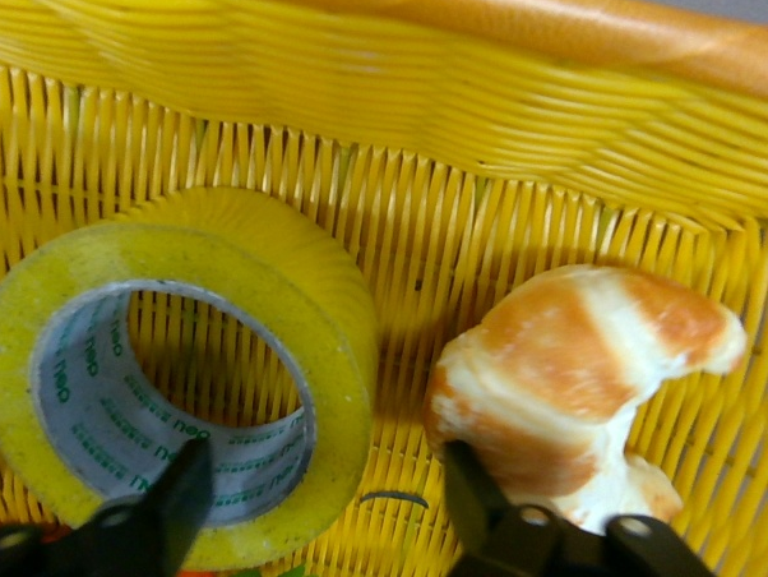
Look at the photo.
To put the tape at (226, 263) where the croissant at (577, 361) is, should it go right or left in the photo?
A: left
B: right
B
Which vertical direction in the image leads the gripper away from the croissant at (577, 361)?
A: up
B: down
B
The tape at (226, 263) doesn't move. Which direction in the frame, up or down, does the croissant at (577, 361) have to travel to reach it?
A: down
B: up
B
